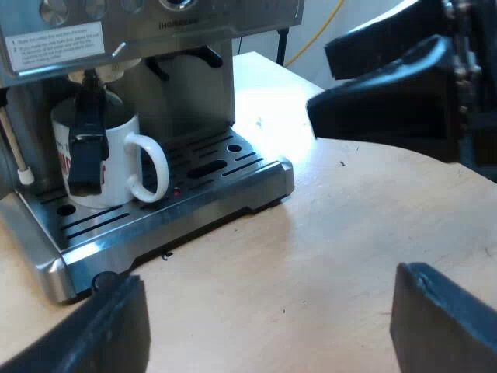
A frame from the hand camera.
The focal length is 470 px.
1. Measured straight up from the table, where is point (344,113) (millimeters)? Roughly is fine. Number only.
278
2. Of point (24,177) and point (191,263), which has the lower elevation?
point (191,263)
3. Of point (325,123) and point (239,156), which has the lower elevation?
point (239,156)
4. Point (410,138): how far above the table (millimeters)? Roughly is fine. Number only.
274
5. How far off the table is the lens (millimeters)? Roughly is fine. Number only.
389
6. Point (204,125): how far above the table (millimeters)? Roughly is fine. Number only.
64
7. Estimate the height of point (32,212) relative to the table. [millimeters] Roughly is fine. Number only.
56
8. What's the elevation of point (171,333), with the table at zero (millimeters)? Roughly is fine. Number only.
0
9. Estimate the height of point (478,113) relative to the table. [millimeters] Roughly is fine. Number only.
302
